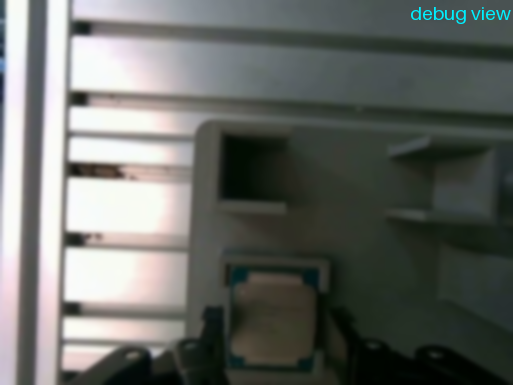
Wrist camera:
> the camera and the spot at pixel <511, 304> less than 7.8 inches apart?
Yes
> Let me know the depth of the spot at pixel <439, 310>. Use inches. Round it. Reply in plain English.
The camera sees the spot at pixel <439, 310> at a depth of 7 inches.
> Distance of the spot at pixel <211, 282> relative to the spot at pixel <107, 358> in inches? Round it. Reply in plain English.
Going straight from the spot at pixel <107, 358> to the spot at pixel <211, 282> covers 3 inches.
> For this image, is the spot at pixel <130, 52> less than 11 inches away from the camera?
Yes
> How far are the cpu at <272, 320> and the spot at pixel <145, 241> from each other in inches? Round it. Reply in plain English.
The actual distance between the cpu at <272, 320> and the spot at pixel <145, 241> is close to 3 inches.
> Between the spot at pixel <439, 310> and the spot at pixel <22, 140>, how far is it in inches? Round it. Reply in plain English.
A straight line from the spot at pixel <22, 140> to the spot at pixel <439, 310> would be 10 inches long.
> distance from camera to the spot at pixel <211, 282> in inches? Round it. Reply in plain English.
From where the picture was taken, the spot at pixel <211, 282> is about 7 inches away.
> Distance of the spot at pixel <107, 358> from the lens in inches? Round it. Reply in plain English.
The estimated depth of the spot at pixel <107, 358> from the camera is 4 inches.
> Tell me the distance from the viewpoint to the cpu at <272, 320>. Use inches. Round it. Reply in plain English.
The range from the camera to the cpu at <272, 320> is 6 inches.
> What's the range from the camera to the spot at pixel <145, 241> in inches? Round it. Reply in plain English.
Seen from the camera, the spot at pixel <145, 241> lies at a depth of 7 inches.
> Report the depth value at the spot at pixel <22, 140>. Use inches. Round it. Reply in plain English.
Along the camera's viewing axis, the spot at pixel <22, 140> is 7 inches out.
